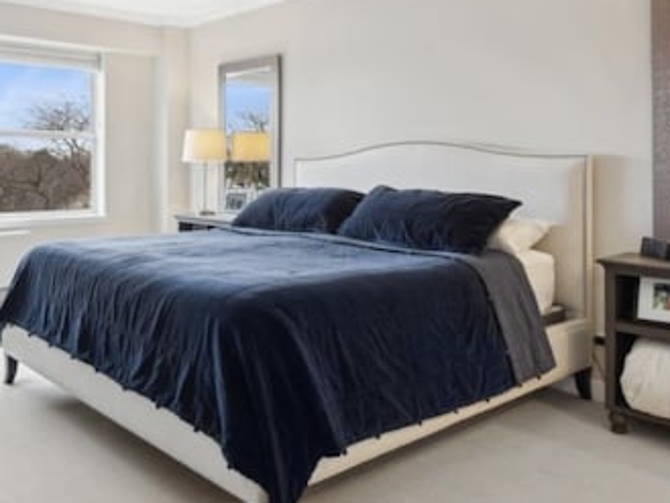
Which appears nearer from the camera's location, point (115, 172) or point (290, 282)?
point (290, 282)

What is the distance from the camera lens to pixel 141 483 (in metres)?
2.42

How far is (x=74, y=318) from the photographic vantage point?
2728 mm

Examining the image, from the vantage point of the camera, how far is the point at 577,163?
339 centimetres

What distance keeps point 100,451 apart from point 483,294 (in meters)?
1.66

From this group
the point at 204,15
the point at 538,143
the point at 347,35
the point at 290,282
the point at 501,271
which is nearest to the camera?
the point at 290,282

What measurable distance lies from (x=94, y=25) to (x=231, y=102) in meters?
1.32

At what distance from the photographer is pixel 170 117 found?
18.7 feet

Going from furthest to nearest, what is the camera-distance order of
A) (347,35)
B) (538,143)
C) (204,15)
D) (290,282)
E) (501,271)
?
(204,15)
(347,35)
(538,143)
(501,271)
(290,282)

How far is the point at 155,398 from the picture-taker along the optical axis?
227cm

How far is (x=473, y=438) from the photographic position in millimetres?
2973

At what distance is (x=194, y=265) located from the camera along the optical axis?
266 cm

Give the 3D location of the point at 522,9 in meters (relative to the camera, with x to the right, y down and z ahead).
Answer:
(0.98, -1.29, 3.58)

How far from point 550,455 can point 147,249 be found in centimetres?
189

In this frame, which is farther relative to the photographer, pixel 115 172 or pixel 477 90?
pixel 115 172

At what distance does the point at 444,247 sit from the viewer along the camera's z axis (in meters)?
3.14

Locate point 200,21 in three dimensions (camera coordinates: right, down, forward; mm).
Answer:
(-1173, -2012, 5550)

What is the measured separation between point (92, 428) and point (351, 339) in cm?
133

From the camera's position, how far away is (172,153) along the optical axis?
5.75 metres

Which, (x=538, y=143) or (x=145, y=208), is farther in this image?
(x=145, y=208)

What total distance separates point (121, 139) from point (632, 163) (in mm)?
4035

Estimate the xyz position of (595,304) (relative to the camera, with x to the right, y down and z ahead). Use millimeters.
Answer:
(1240, 239, 3489)

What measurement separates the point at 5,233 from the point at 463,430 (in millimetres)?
3601
